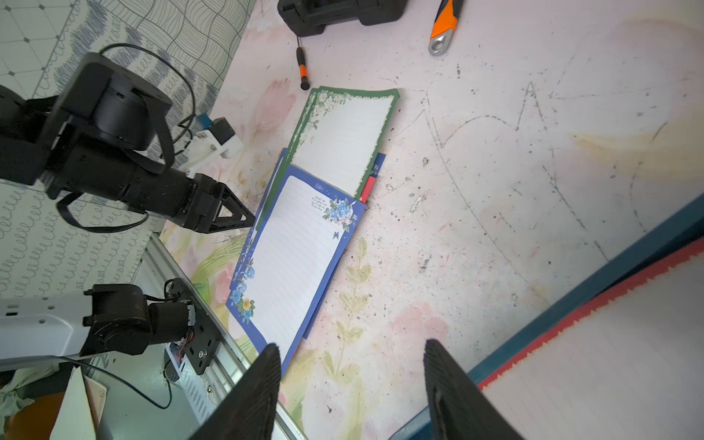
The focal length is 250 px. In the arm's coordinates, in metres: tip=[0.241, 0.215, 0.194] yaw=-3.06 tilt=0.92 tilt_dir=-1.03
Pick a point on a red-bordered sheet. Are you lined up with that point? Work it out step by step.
Red-bordered sheet: pixel (609, 343)
Where the gripper would land if it went straight down: (441, 327)
Gap right in the image ≈ 0.116 m
Gap up in the image ≈ -0.003 m
Image right, in the arm's axes = (cos(yaw), sin(yaw)) = (cos(-3.06), sin(-3.06)) = (-0.997, -0.082)
Image up, in the arm's axes = (-sin(yaw), cos(yaw)) = (0.082, -0.997)
Move = gap right × image right + gap up × image up = 0.116 × (-0.997, -0.082) + (-0.003) × (0.082, -0.997) = (-0.116, -0.007) m
New position = tip + move = (0.241, 0.215) + (-0.116, -0.007) = (0.125, 0.208) m
Distance to move = √((-0.116)² + (-0.007)²) = 0.116 m
Lined up (within 0.02 m)? 0.116 ≥ 0.02, so no
